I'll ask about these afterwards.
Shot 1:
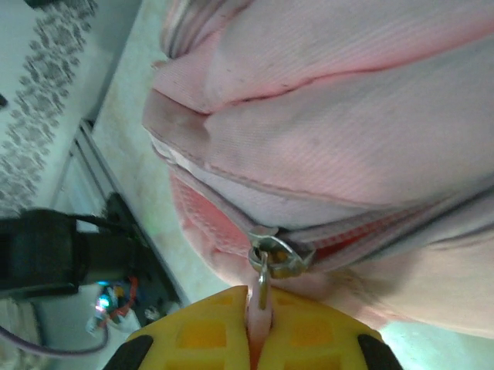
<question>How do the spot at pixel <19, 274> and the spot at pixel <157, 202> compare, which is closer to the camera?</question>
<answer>the spot at pixel <19, 274></answer>
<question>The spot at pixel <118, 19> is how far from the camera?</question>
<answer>20.0 in</answer>
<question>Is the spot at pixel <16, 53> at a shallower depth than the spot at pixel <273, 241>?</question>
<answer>no</answer>
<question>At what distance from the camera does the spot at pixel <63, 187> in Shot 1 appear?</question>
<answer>23.1 in</answer>
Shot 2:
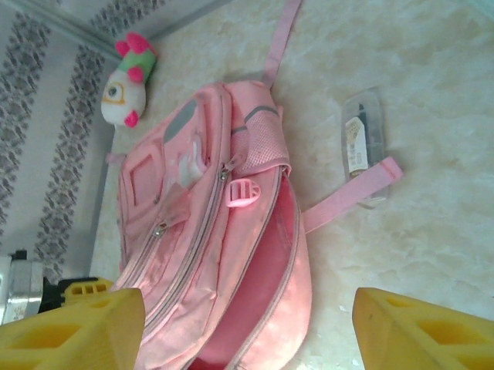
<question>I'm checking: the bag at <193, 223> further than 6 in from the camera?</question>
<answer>yes</answer>
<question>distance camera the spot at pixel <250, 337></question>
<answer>12.6 in</answer>
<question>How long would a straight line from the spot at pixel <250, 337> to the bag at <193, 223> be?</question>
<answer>5.3 in</answer>
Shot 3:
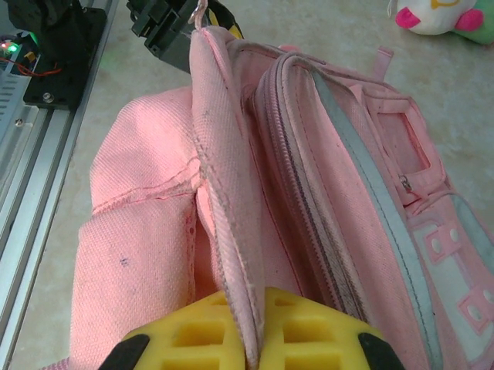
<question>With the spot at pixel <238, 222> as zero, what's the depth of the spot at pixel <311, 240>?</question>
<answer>2.0 in</answer>
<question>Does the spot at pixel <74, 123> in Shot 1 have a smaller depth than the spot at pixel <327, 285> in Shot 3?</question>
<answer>no</answer>
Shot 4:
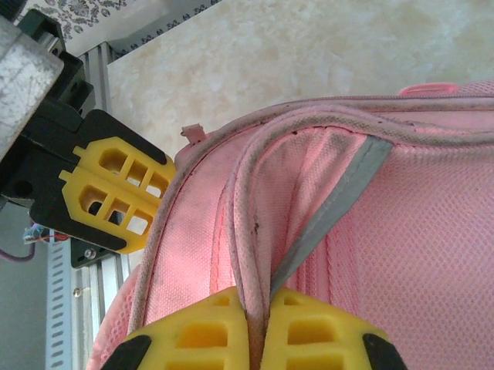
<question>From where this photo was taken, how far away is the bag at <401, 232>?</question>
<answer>6.7 in</answer>
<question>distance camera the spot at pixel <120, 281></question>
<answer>14.5 in</answer>
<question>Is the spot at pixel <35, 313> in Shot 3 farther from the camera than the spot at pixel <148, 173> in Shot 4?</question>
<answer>yes</answer>
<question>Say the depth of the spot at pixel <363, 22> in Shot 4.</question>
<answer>15.2 in</answer>
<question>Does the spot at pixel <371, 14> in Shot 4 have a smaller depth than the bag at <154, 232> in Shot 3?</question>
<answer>no</answer>
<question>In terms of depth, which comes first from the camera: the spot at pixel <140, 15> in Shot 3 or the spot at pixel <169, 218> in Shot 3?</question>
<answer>the spot at pixel <169, 218> in Shot 3</answer>
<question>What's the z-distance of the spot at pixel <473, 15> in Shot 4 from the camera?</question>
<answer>13.3 in</answer>
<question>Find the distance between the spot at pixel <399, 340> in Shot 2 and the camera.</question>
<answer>2.7 in</answer>
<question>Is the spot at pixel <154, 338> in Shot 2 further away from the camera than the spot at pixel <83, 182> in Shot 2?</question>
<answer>no</answer>
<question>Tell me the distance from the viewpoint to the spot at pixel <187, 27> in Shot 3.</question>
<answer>10.1 in</answer>
